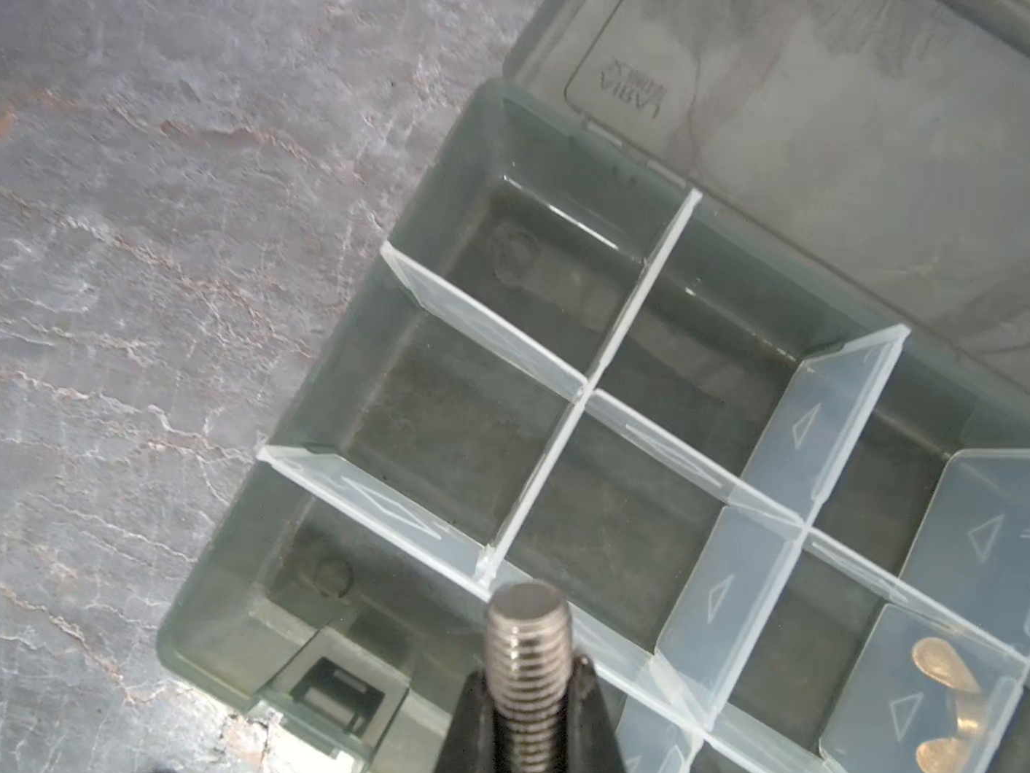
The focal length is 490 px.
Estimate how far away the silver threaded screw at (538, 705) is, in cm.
7.7
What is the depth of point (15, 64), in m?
0.204
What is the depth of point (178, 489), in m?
0.195
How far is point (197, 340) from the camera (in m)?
0.199
